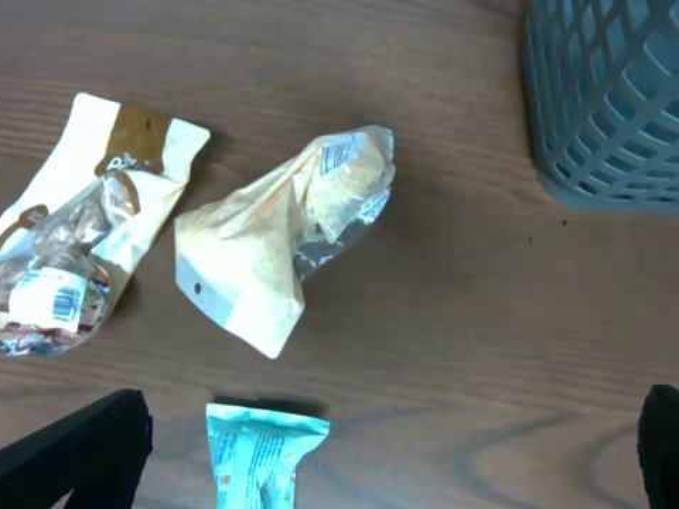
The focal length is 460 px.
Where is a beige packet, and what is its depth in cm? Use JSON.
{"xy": [258, 238], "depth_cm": 31.6}
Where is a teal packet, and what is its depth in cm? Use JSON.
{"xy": [260, 439], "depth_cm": 29.3}
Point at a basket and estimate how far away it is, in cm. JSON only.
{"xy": [672, 82], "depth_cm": 23.9}
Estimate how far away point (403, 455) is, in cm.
33.6
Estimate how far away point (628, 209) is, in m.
0.418
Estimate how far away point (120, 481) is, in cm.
8.8
